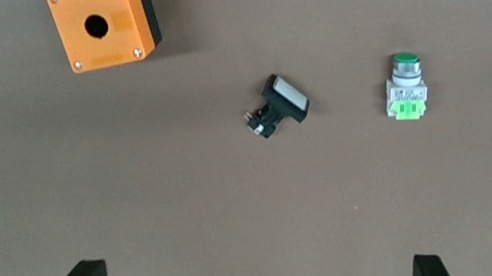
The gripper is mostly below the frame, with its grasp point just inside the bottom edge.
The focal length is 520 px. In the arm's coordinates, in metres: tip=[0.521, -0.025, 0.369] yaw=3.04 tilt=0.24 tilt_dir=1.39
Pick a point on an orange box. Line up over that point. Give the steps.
Orange box: at (107, 22)
Spot straight below the gripper: (292, 14)
Gap right in the picture ≈ -0.165 m
Gap up in the picture ≈ 0.008 m
Picture right, in the arm's axes = (cos(yaw), sin(yaw)) = (cos(3.04), sin(3.04)) = (-0.995, 0.101)
Picture up, in the arm's axes = (-sin(yaw), cos(yaw)) = (-0.101, -0.995)
Move = gap right × picture right + gap up × picture up = -0.165 × (-0.995, 0.101) + 0.008 × (-0.101, -0.995) = (0.163, -0.025) m
Target = tip + move = (0.521, -0.025) + (0.163, -0.025) = (0.684, -0.050) m
Distance to move = √(0.163² + (-0.025)²) = 0.165 m
Lined up before moving (within 0.02 m)? 0.165 ≥ 0.02, so no
